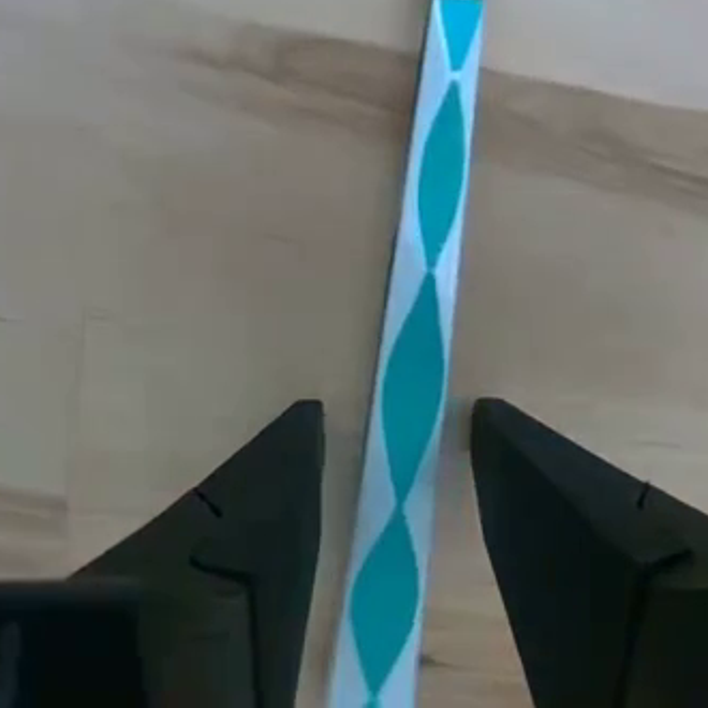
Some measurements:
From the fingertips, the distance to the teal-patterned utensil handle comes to 0.8 inches.
